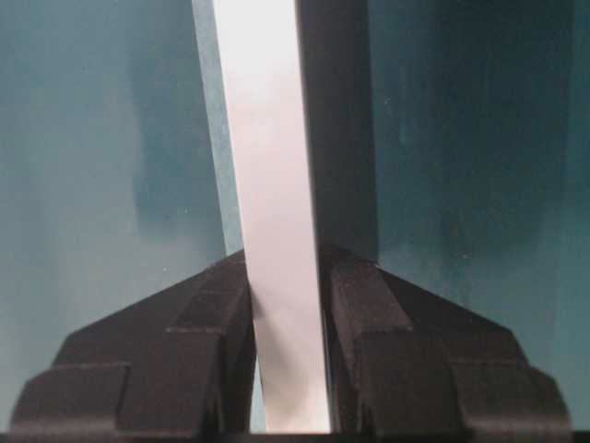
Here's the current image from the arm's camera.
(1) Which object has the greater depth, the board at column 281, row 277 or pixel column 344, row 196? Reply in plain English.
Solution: pixel column 344, row 196
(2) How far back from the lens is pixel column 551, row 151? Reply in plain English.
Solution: It's 157 millimetres away.
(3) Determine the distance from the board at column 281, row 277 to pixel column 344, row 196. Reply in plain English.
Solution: Roughly 48 millimetres in a straight line.
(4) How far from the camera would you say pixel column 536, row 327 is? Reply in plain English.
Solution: Maybe 173 millimetres.
